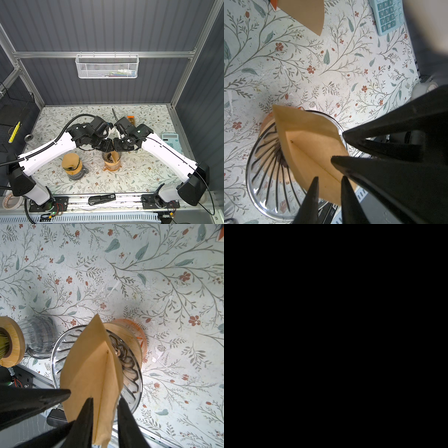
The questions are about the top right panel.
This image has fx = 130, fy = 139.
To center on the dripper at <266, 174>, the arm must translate left.
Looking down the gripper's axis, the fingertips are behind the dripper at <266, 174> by 0.03 m.
